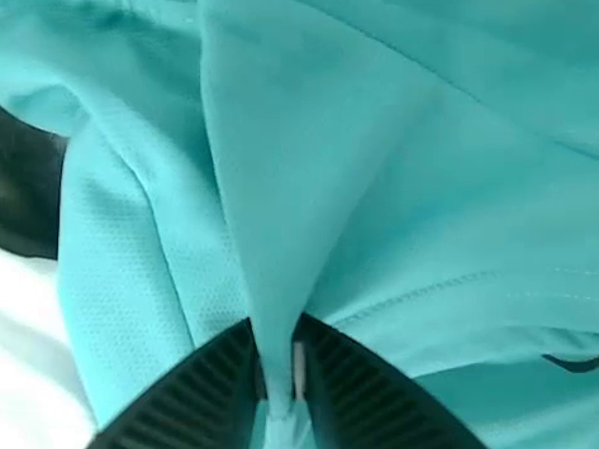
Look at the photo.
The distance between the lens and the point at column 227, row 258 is 13cm.
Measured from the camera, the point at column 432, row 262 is 15cm away.
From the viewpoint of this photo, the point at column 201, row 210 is 13cm away.
